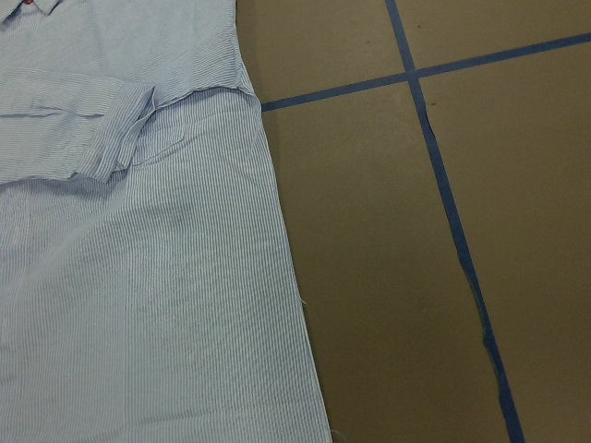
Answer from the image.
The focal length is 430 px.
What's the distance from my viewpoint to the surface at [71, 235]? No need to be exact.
Approx. 41 cm.
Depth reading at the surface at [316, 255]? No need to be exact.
Approx. 37 cm.
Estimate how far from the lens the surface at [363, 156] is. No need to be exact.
Approx. 40 cm.
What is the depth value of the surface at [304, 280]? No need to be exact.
Approx. 37 cm.
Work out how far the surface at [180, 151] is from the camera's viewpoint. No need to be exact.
Approx. 42 cm.
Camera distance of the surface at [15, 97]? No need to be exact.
Approx. 49 cm.
